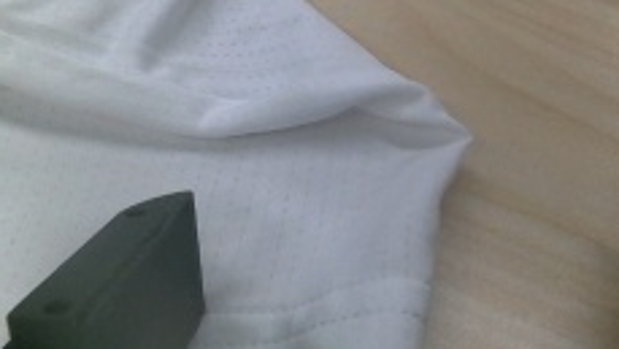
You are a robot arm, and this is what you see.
The z-distance from the camera to the point at 25,282 is 10.0 cm.
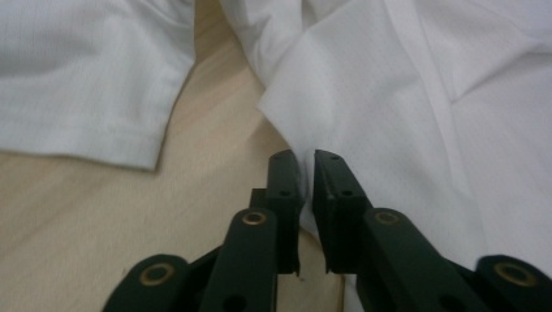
The z-distance from the camera to the point at 294,141 is 10.0 cm.
